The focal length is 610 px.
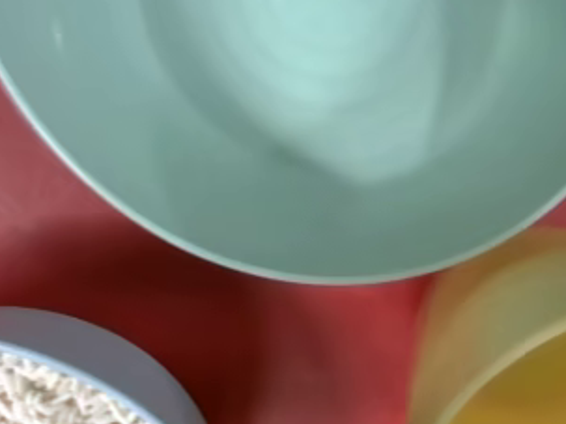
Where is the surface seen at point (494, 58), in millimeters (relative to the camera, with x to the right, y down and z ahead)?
(50, -37, 140)

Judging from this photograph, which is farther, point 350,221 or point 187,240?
point 350,221

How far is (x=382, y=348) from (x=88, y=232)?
0.257 feet

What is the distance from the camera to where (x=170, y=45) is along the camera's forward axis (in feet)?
0.466

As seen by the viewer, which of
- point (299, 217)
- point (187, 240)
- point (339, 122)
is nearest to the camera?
point (187, 240)

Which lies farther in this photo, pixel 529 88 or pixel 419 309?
pixel 419 309

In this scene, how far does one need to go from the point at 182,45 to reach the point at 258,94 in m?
0.019

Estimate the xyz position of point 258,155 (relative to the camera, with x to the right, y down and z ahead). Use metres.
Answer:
(-0.005, -0.013, 0.146)

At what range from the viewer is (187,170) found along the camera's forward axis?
0.419 ft

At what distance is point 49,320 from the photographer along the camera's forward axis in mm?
144

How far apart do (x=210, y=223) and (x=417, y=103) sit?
63 mm

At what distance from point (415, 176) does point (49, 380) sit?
0.096m

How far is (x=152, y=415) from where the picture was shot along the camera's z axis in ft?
0.383

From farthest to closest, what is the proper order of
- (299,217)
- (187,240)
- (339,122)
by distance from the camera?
(339,122) > (299,217) > (187,240)

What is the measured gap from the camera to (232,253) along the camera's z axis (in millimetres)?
109

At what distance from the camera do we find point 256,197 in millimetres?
133

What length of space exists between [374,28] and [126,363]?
0.094 meters

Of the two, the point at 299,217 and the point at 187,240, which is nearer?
the point at 187,240

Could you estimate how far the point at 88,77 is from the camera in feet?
0.392

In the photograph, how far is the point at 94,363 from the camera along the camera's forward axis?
0.409 feet

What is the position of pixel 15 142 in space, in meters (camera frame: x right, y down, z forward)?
(-0.059, -0.015, 0.153)

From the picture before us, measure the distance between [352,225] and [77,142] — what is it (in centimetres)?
5.3

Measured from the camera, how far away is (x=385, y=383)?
16.2cm
